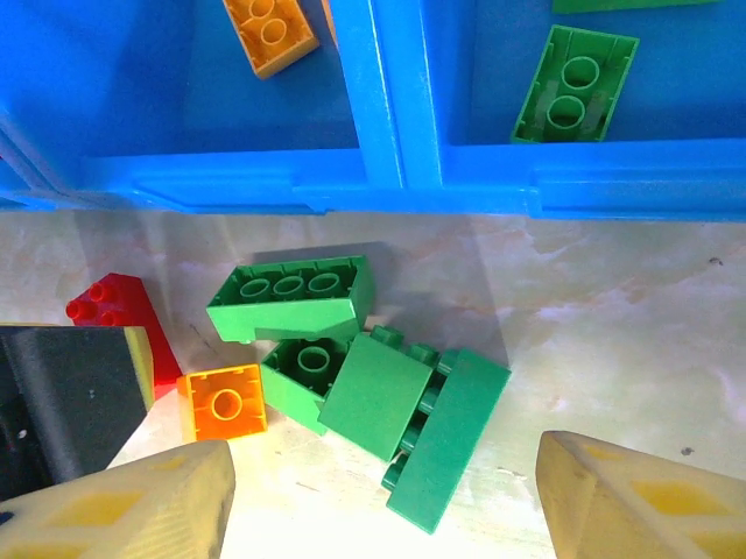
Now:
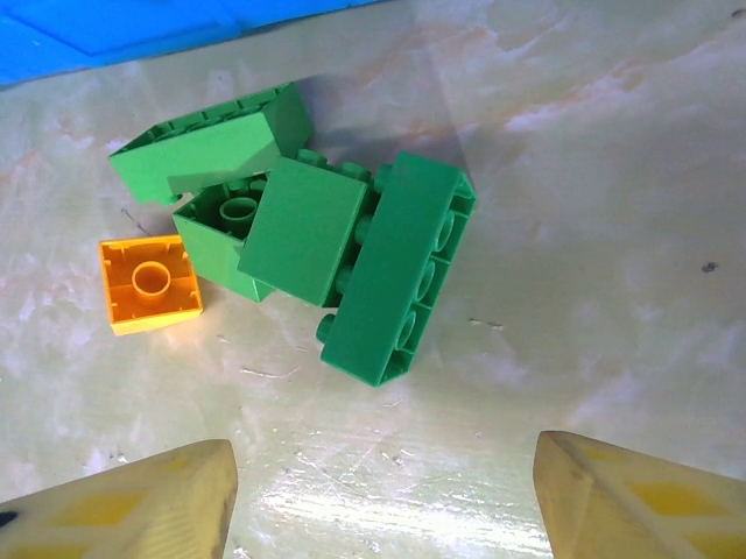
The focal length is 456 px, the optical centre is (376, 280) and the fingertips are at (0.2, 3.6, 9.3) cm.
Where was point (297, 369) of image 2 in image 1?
[347, 490]
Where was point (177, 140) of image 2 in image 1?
[271, 306]
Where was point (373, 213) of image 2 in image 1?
[438, 392]
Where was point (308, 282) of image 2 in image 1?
[379, 442]
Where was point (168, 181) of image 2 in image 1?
[254, 330]
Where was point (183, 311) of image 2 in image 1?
[251, 433]
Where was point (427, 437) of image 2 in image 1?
out of view
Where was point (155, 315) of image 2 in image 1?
[229, 437]
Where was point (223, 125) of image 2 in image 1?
[314, 302]
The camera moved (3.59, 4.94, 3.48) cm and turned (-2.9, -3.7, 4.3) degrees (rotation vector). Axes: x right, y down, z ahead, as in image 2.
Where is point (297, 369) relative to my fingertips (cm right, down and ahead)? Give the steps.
Match in image 1: (347, 490)
Lens distortion: small
With the camera's turn undone = (347, 490) rotated by (2.9, 3.7, -4.3) degrees = (391, 463)
Parallax in x = 391 − 297 = 94 px
Pixels from centre = 391 − 376 = 15 px
Depth = (focal length × move right − pixels from centre × move ahead) ÷ parallax = (456 × 3.59 − 15 × 3.48) ÷ 94 = (1637.04 − 52.2) ÷ 94 = 1584.84 ÷ 94 = 16.9 cm
Right of the camera = (x − centre x) × depth ÷ focal length = (297 − 376) × 16.9 ÷ 456 = -2.9 cm
Down from the camera = (y − centre y) × depth ÷ focal length = (369 − 280) × 16.9 ÷ 456 = 3.3 cm
Offset = (right, down, depth) − fingertips = (-2.9, 3.3, 16.9) − (0.2, 3.6, 9.3) = (-3.1, -0.3, 7.6) cm
Between the fingers? no
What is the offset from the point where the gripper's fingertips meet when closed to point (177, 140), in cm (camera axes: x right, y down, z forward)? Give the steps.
Match in image 1: (271, 306)
Lens distortion: small
With the camera's turn undone = (271, 306) rotated by (2.9, 3.7, -4.3) degrees = (303, 289)
Parallax in y = 289 − 140 = 149 px
Pixels from centre = 289 − 280 = 9 px
Depth = (focal length × move down − pixels from centre × move ahead) ÷ parallax = (456 × 4.94 − 9 × 3.48) ÷ 149 = (2252.64 − 31.32) ÷ 149 = 2221.32 ÷ 149 = 14.9 cm
Right of the camera = (x − centre x) × depth ÷ focal length = (177 − 376) × 14.9 ÷ 456 = -6.5 cm
Down from the camera = (y − centre y) × depth ÷ focal length = (140 − 280) × 14.9 ÷ 456 = -4.6 cm
Offset = (right, down, depth) − fingertips = (-6.5, -4.6, 14.9) − (0.2, 3.6, 9.3) = (-6.7, -8.2, 5.6) cm
Between the fingers? no
